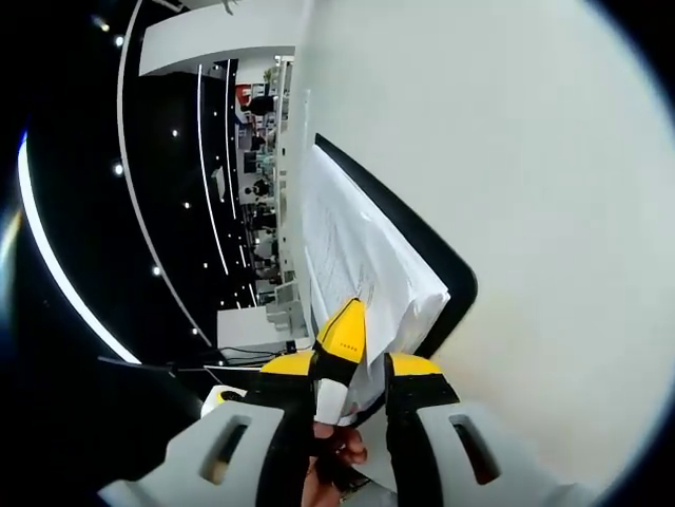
<question>Guess how far the sheets @ [348, 255] is from the lens. Use a full sentence.</question>
<answer>The estimated depth of the sheets @ [348, 255] from the camera is 18.7 cm.</answer>
<question>Q: distance between the spot at [232, 392] and the sheets @ [348, 255]? Use a full sentence.</question>
<answer>Going straight from the spot at [232, 392] to the sheets @ [348, 255] covers 15.6 cm.</answer>
<question>How far off is the spot at [475, 139] from whoever took this picture? Use a full sentence.</question>
<answer>The distance between the lens and the spot at [475, 139] is 6.4 cm.</answer>
<question>Kindly provide the distance between the spot at [438, 169] and the spot at [222, 310]. Use a full sentence.</question>
<answer>Between the spot at [438, 169] and the spot at [222, 310], the distance is 568.4 cm.</answer>
